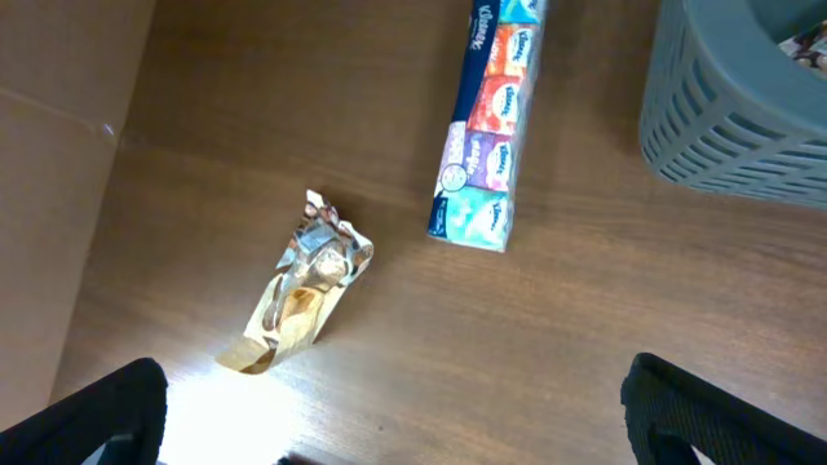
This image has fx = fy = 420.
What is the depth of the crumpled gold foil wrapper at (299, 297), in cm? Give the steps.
Actual size ≈ 18.0 cm
Edges: (260, 372), (342, 219)
Size in the image = sqrt((342 - 260)^2 + (372 - 219)^2) = 174 px
Distance from the camera = focal length * actual size / size in the image = 420 * 18.0 / 174 = 43.4 cm
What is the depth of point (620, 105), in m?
0.42
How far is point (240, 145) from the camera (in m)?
0.53
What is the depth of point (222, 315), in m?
0.51
